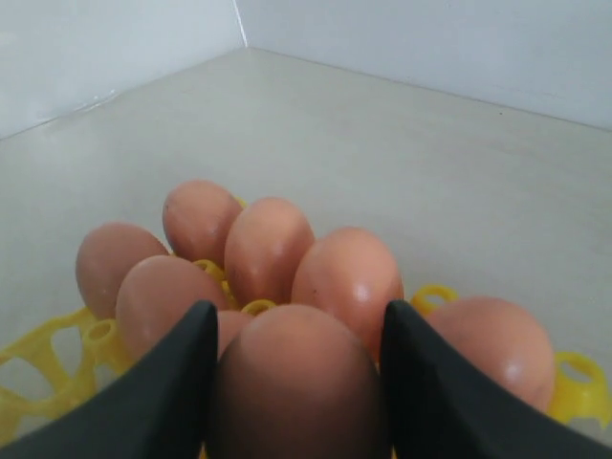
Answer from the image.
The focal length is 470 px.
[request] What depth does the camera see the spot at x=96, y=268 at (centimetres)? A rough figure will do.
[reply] Its depth is about 22 cm.
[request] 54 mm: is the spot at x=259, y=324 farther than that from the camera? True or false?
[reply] true
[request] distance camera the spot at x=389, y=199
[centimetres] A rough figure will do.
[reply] The camera is 33 cm from the spot at x=389, y=199.
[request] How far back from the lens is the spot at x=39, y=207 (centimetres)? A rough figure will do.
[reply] 45 cm, roughly.
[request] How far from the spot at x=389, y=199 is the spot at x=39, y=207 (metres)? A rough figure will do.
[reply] About 0.33 m.
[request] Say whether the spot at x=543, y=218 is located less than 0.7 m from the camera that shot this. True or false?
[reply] true
